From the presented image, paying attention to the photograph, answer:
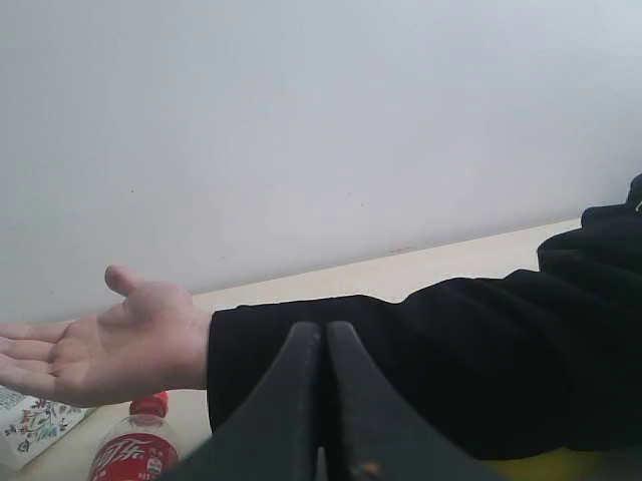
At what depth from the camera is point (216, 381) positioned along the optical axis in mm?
286

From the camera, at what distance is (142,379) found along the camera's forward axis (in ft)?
0.994

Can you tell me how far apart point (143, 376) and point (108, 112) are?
1.403 feet

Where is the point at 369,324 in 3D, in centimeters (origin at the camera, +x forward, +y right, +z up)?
(29.4, 3.0, -6.1)

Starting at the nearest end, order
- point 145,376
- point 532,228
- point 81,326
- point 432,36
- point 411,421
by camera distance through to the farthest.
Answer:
point 411,421, point 145,376, point 81,326, point 432,36, point 532,228

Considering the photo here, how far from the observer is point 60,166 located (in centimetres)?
64.8

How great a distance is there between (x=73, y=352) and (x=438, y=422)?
229 millimetres

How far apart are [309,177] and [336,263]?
13.8cm

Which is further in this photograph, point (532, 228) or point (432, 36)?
point (532, 228)

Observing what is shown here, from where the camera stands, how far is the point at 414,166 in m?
0.681

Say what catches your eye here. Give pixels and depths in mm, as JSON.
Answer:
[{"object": "sleeve", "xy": [451, 351], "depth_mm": 274}]

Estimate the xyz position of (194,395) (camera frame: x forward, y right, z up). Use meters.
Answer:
(0.502, -0.126, -0.176)

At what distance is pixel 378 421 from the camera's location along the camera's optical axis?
0.248ft

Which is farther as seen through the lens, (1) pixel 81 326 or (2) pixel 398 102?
(2) pixel 398 102

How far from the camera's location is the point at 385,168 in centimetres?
67.9

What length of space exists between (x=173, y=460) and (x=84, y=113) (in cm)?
44.5

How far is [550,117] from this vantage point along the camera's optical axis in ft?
2.193

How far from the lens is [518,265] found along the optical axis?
2.053ft
